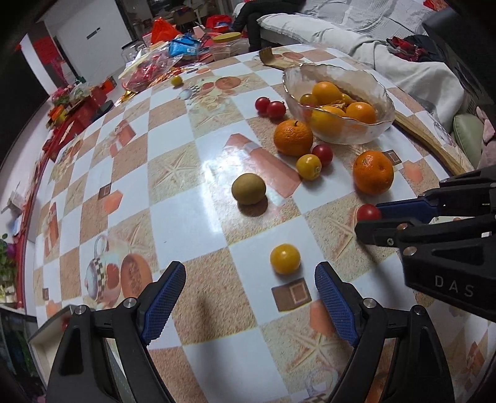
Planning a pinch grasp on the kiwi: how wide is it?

2.5 centimetres.

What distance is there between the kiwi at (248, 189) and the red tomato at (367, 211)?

9.2 centimetres.

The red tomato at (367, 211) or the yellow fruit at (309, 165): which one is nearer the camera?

The red tomato.

